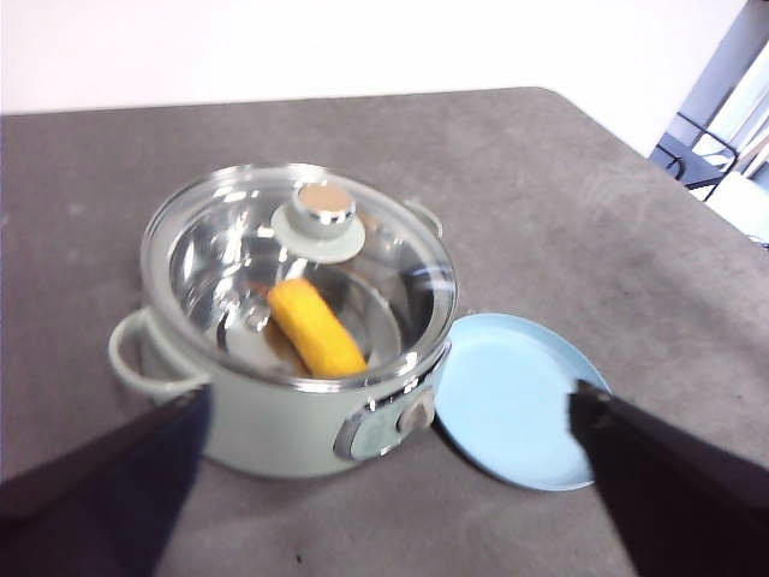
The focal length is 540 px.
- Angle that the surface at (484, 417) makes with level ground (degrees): 0
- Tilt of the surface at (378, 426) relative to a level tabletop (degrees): 81
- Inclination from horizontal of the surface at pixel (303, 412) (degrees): 83
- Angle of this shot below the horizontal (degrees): 43
